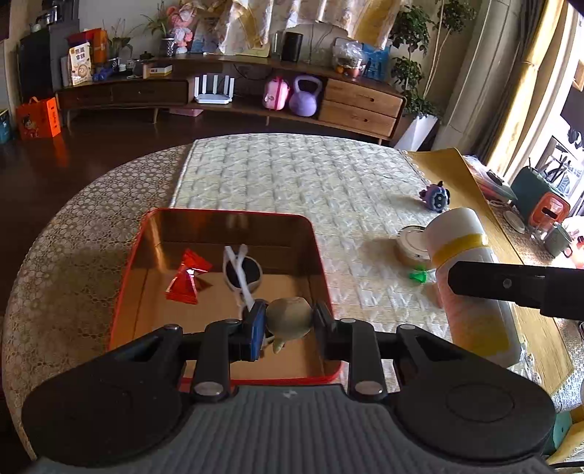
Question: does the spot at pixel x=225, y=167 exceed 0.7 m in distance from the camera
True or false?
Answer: False

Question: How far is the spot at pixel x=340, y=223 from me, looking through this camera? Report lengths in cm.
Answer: Roughly 41 cm

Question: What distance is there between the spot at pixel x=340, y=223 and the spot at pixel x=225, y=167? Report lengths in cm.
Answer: Roughly 22 cm

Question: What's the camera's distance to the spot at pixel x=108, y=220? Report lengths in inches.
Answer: Roughly 13 in

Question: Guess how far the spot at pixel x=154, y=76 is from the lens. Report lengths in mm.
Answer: Roughly 1351 mm

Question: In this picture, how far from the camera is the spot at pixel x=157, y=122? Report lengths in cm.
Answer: Roughly 161 cm

